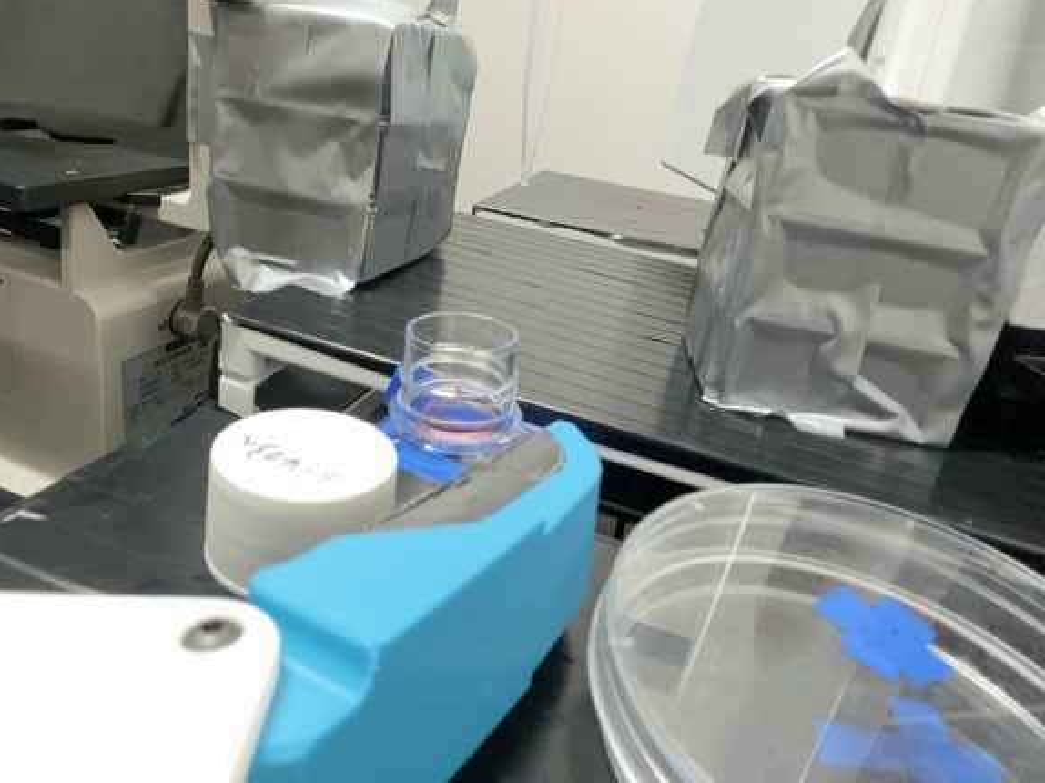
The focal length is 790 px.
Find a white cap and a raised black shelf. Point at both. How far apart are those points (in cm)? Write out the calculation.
White cap: at (301, 494), depth: about 15.3 cm
Raised black shelf: at (581, 337), depth: about 34.2 cm
Difference in the image plane: about 8.7 cm
Depth difference = 34.2 - 15.3 = 18.9 cm
Straight-line distance = sqrt(difference in the image plane^2 + depth difference^2) = sqrt(8.7^2 + 18.9^2) = 20.8 cm
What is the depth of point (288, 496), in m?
0.152
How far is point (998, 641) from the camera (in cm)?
14.0
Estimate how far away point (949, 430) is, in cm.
28.1
